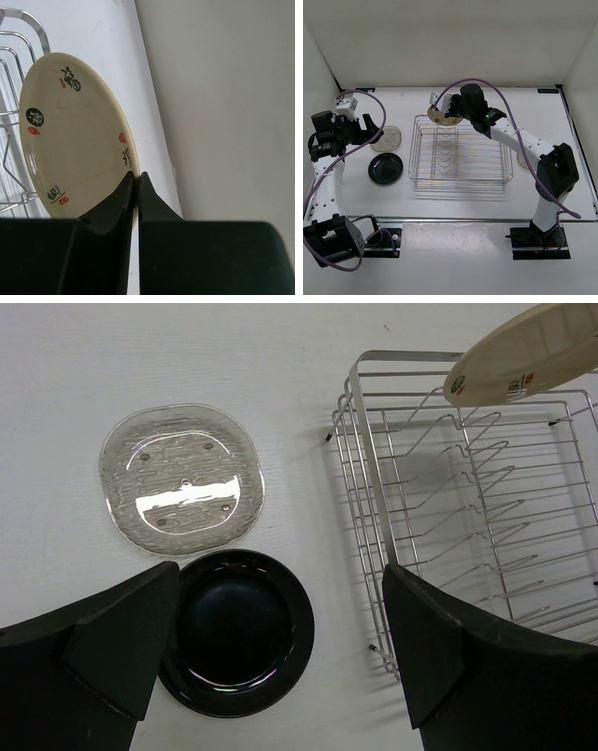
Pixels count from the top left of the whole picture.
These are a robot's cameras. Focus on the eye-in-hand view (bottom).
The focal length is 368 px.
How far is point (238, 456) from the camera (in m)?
0.38
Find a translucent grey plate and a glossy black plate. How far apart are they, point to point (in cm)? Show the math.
Translucent grey plate: pixel (182, 478), depth ≈ 36.0 cm
Glossy black plate: pixel (240, 630), depth ≈ 34.4 cm
Offset across the image ≈ 15.6 cm
Depth offset = 36.0 − 34.4 = 1.6 cm
Total distance = √(offset across the image² + depth offset²) = √(15.6² + 1.6²) = 15.7 cm
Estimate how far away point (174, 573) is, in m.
0.15
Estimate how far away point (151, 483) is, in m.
0.35
